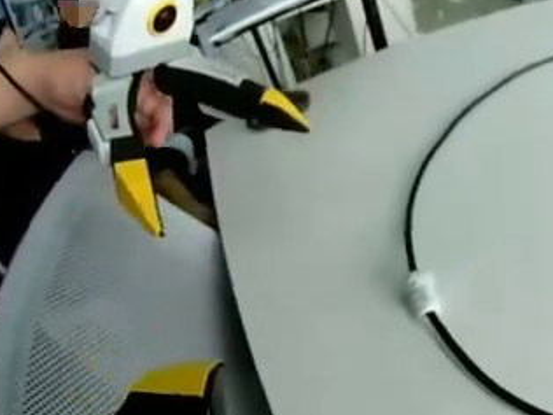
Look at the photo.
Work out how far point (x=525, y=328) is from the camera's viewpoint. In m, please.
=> Approximately 0.188 m
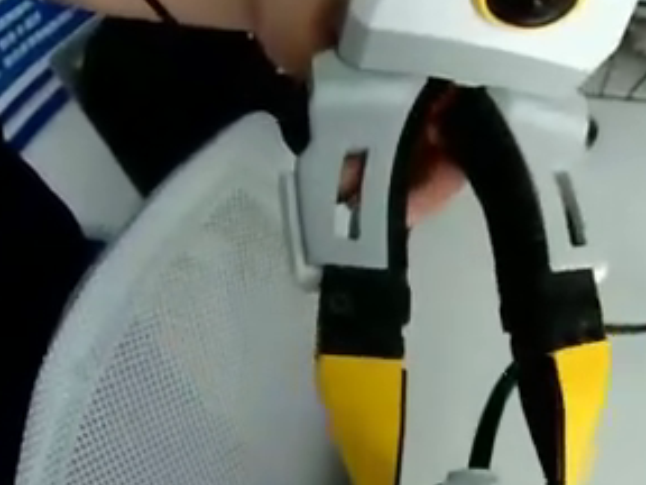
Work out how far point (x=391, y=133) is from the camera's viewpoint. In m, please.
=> Approximately 0.128 m
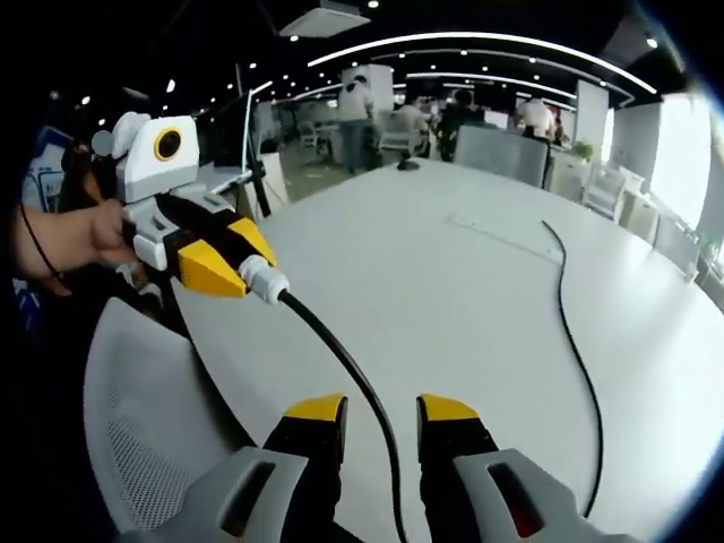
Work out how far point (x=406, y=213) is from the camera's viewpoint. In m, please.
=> Approximately 0.594 m
